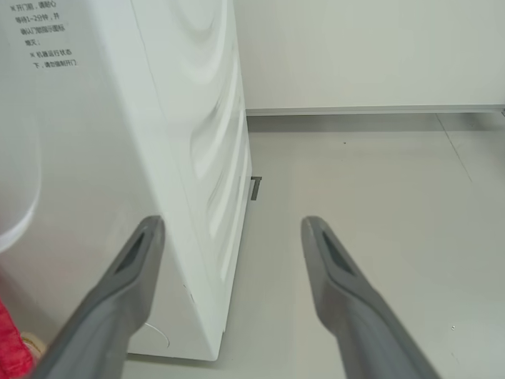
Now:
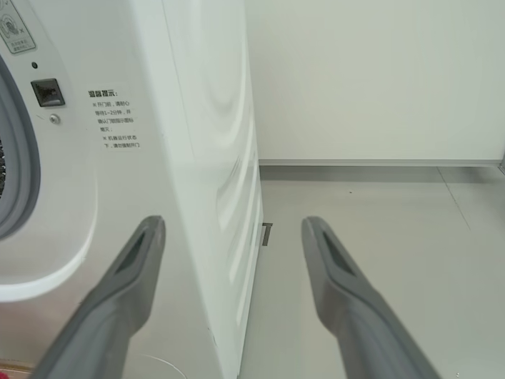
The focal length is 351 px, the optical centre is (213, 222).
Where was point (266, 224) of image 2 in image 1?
[255, 177]
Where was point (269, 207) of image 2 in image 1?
[258, 160]
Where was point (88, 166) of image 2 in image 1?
[22, 97]
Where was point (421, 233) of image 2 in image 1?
[418, 184]
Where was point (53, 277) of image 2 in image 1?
[8, 234]
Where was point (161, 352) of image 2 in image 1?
hidden
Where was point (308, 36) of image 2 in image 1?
out of view
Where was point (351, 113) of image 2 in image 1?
[347, 53]
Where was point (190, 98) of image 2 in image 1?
[146, 10]
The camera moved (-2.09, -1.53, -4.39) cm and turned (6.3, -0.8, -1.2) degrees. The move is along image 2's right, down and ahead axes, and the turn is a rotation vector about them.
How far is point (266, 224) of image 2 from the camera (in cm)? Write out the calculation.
Same point in image 1: (255, 177)
Lens distortion: small
Without the rotation = (255, 177) rotated by (-6.3, 0.8, 1.2) degrees = (260, 217)
Parallax in y = 217 - 224 = -7 px, too small to triangulate
Estimated depth ≈ 85.5 cm
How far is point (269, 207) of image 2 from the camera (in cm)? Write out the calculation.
Same point in image 1: (258, 160)
Lens distortion: small
Without the rotation = (258, 160) rotated by (-6.3, 0.8, 1.2) degrees = (263, 200)
Parallax in y = 200 - 207 = -7 px, too small to triangulate
Estimated depth ≈ 91.0 cm
